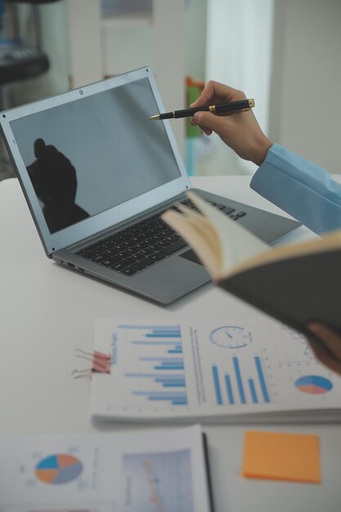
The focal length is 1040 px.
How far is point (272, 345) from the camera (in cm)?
117.9
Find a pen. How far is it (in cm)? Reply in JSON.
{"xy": [208, 109], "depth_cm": 141.9}
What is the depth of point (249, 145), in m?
1.419
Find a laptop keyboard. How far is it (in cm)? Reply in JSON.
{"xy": [141, 243], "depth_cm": 138.5}
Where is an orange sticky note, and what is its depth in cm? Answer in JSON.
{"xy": [281, 456], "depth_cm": 104.5}
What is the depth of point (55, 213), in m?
1.369
